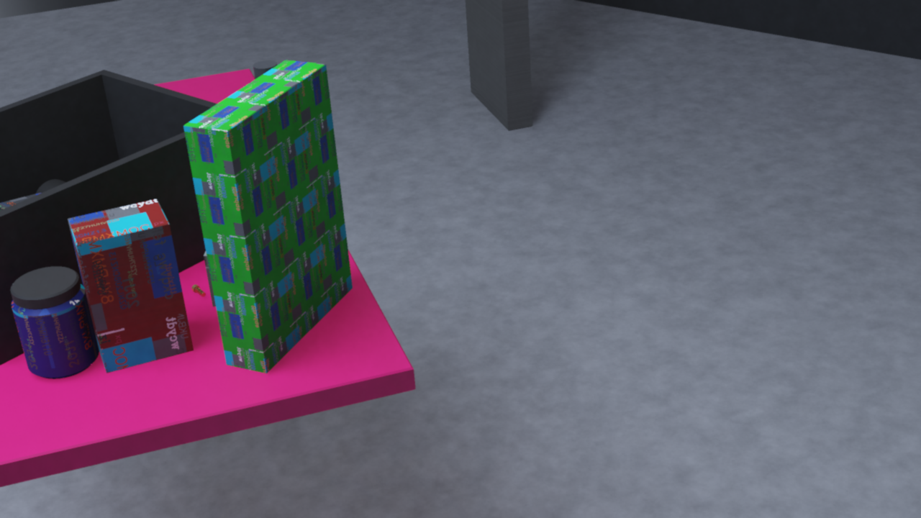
Q1. Need the closer of pixel (509, 460) and the jar located at (54, 322) to the camera.
A1. the jar located at (54, 322)

Q2. Depth to pixel (339, 468), please.
A2. 269 cm

Q3. What's the as-the-crow-flies distance from the box located at (132, 284) to the jar located at (54, 322)?
A3. 9 cm

